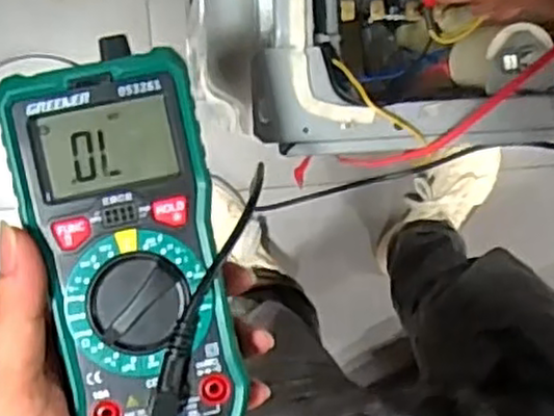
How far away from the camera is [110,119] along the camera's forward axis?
25.5 centimetres

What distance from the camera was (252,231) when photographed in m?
1.12

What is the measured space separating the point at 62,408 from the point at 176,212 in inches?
2.97

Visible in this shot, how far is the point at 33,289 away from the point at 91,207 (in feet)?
0.11

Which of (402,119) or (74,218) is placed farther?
(402,119)

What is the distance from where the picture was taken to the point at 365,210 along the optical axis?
121.4 cm

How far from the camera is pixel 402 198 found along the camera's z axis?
47.33 inches

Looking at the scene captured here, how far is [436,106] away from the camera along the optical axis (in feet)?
1.21

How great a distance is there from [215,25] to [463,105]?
17.5 cm

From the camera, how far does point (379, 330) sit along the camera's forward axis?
1206 mm

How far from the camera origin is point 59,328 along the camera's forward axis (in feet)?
0.82

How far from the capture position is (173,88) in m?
0.25

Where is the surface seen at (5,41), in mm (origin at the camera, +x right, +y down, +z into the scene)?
(-405, -249, 1099)

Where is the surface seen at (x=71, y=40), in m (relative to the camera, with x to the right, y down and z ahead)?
(-0.311, -0.254, 1.119)

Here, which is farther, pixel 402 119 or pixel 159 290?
pixel 402 119

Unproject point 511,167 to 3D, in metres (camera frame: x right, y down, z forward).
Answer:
(0.365, -0.063, 1.201)

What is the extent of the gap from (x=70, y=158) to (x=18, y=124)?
21 mm

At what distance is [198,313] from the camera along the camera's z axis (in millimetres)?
259

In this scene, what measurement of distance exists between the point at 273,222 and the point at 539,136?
0.84 meters
